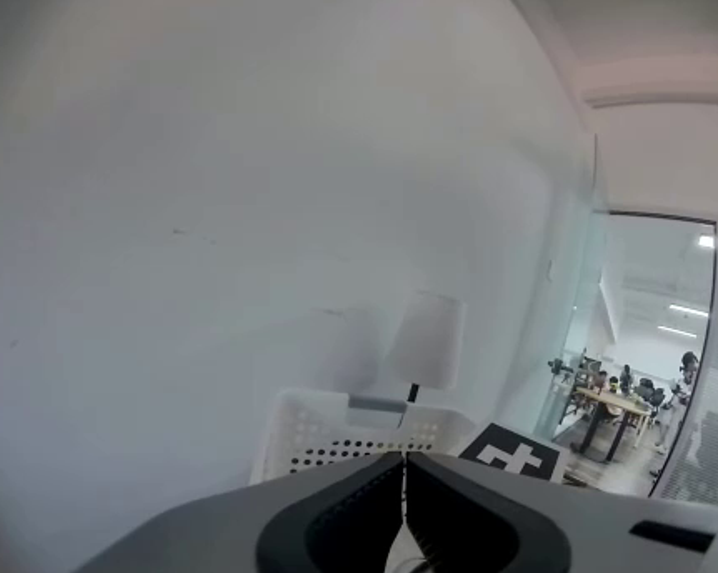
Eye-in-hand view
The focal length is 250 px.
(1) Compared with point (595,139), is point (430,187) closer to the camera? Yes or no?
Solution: yes
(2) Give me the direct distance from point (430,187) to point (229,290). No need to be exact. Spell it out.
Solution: forty-eight centimetres
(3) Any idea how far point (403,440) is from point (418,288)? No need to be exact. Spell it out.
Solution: thirty-seven centimetres
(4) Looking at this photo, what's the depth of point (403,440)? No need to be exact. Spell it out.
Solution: twenty-nine centimetres
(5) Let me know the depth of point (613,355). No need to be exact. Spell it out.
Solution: two hundred sixty-eight centimetres
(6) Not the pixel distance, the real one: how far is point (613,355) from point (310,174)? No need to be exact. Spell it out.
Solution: four hundred eighty-four centimetres
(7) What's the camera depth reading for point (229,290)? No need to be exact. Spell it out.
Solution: thirty-nine centimetres
